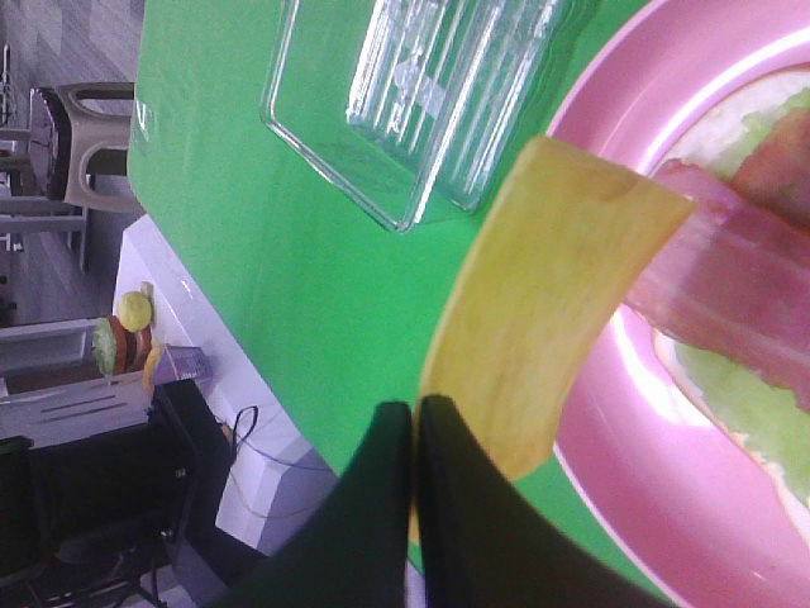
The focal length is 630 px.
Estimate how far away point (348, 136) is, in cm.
36.3
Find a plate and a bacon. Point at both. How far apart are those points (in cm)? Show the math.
Plate: at (690, 507), depth ≈ 22.0 cm
Bacon: at (727, 285), depth ≈ 18.6 cm
Gap in the image plane ≈ 7.6 cm
Depth gap = 22.0 - 18.6 = 3.4 cm
Straight-line distance = sqrt(gap in the image plane^2 + depth gap^2) = sqrt(7.6^2 + 3.4^2) = 8.3 cm
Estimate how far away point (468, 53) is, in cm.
25.0
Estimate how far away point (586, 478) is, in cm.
22.9
